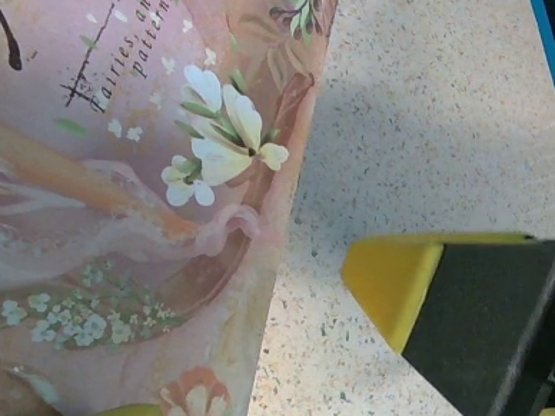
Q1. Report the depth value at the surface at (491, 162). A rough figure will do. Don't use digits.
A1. forty-one centimetres

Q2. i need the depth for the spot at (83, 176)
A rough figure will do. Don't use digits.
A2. eleven centimetres

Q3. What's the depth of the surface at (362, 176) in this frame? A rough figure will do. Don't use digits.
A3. thirty centimetres

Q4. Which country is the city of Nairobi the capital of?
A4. Nairobi is the capital of Kenya.

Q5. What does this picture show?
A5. It shows a flat pink item printed with flowers and flowing fabric, lying on a pale speckled surface next to a black and yellow gripper finger.

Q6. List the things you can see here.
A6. A pink item with a floral printed design, a speckled surface, and a black and yellow gripper finger.

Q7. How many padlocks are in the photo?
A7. There are no padlocks in the photo.

